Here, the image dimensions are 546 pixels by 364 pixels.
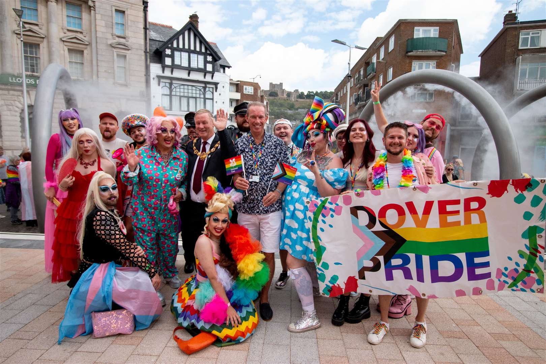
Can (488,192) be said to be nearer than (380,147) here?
Yes

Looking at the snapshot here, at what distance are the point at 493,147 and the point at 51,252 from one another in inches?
714

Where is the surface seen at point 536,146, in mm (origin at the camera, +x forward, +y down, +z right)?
(18844, -2206, 16170)

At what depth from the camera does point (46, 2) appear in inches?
680

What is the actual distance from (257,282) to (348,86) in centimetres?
1653

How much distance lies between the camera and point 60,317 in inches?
123

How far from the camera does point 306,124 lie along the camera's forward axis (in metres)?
3.26

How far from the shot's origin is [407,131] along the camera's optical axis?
3.02 m

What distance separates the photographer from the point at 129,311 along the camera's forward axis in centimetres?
287

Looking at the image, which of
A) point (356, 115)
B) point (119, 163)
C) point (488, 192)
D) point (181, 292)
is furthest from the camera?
point (356, 115)

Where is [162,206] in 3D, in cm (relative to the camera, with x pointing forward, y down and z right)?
(345, 28, -124)

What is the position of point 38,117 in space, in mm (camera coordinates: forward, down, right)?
(5652, -1196, -4328)

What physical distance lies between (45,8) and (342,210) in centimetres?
2243

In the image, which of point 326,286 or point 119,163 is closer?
point 326,286

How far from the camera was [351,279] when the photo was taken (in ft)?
9.15

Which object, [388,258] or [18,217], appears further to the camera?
[18,217]

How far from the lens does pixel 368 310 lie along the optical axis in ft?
10.6

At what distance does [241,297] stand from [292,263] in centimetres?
59

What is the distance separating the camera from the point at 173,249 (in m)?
3.70

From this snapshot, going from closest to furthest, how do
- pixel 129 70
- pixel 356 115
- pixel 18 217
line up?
pixel 18 217, pixel 129 70, pixel 356 115

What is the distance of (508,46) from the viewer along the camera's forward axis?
22.2 meters

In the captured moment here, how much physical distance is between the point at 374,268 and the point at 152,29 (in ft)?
92.8

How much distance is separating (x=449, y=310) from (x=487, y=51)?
98.1 ft
